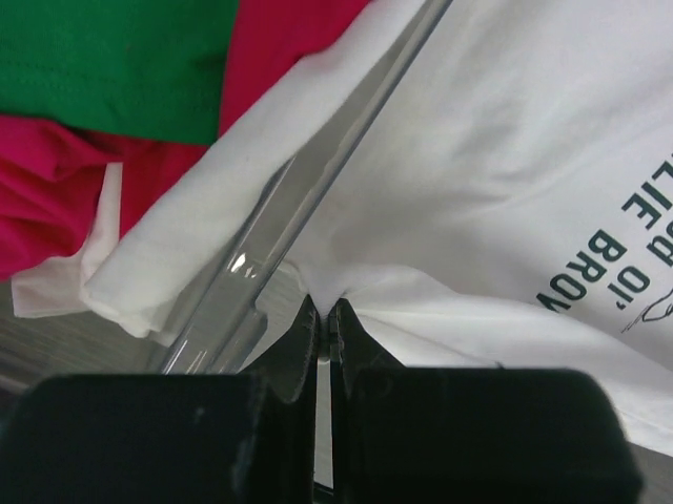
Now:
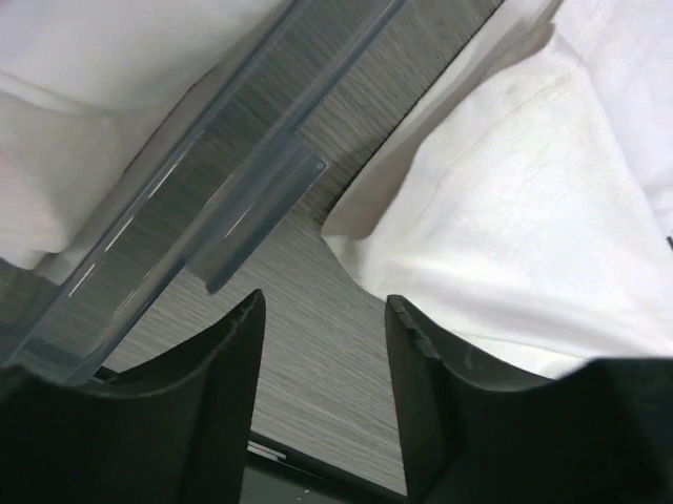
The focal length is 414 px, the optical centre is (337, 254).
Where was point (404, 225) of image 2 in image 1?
hidden
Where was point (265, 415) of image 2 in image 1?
hidden
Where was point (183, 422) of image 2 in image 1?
on the gripper
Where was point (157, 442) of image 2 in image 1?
on the gripper
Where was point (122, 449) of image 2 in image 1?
on the gripper
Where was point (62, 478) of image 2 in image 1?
on the gripper
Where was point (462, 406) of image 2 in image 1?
on the gripper
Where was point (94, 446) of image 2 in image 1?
on the gripper
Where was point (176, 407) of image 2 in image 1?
on the gripper
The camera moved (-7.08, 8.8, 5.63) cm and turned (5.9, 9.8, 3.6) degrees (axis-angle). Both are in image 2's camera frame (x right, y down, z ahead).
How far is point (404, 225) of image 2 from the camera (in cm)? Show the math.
Match in image 1: hidden, so can't triangulate
Estimated depth ≈ 18.5 cm
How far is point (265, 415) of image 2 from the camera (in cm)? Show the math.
Match in image 1: hidden, so can't triangulate
Estimated depth ≈ 22.0 cm
